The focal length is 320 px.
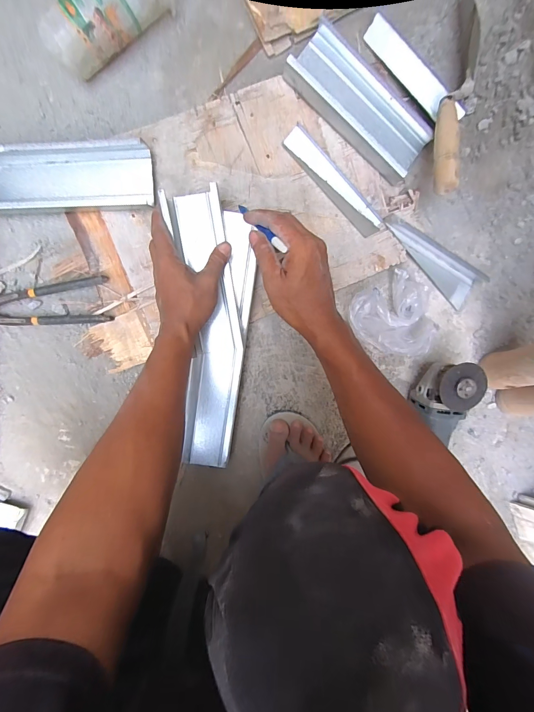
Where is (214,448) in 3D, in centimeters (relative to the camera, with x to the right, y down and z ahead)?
(-8.0, 14.2, 49.3)

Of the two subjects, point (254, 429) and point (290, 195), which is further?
point (254, 429)

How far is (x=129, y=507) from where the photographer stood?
0.250m

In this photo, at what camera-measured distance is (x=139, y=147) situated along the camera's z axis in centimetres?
41.9

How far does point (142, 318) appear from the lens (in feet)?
1.587

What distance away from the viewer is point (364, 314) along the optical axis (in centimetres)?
49.3

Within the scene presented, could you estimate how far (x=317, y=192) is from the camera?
473 mm

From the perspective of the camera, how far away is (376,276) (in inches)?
20.16

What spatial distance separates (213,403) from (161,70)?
0.476 meters

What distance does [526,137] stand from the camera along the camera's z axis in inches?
19.20

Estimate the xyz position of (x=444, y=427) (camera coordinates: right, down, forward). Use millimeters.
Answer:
(275, 110, 496)

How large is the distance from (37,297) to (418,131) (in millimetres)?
612

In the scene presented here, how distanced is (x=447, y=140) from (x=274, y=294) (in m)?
0.323

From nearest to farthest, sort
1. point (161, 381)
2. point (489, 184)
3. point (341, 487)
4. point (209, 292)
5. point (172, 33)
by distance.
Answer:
1. point (341, 487)
2. point (161, 381)
3. point (209, 292)
4. point (172, 33)
5. point (489, 184)

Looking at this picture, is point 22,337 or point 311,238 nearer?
point 311,238

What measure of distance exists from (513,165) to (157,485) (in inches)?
26.55

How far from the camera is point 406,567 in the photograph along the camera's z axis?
0.141m

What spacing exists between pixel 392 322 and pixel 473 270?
160 mm

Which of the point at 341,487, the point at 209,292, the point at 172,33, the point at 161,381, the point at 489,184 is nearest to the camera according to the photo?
the point at 341,487

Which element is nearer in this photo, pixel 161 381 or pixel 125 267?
pixel 161 381

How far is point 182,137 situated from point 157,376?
1.144 ft

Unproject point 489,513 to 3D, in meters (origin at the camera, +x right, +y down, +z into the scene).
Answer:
(0.195, 0.138, 0.281)

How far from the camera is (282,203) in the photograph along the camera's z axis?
47.2cm
